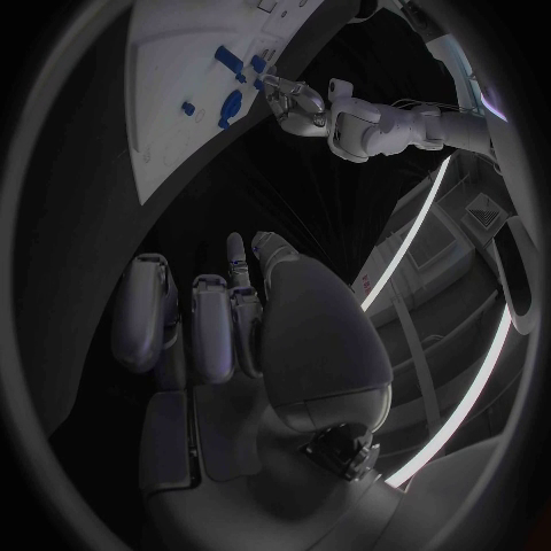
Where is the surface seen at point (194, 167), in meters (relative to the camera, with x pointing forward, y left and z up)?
(0.325, 0.193, 0.217)

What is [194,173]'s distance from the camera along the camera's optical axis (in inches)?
13.96

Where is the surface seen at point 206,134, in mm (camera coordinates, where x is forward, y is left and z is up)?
(261, 139, 239)

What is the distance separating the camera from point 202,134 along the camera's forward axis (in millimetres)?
248

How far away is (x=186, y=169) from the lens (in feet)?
0.965

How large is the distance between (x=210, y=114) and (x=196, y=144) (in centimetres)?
5.9

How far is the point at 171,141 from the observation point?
175 mm

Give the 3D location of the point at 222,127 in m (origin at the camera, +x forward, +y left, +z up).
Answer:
(0.278, 0.111, 0.264)

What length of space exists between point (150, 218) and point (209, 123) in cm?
20.1

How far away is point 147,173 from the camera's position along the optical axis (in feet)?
0.552

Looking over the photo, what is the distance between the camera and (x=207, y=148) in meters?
0.318

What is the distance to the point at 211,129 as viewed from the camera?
10.40 inches

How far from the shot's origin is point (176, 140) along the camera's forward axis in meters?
0.184

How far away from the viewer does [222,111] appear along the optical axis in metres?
0.241
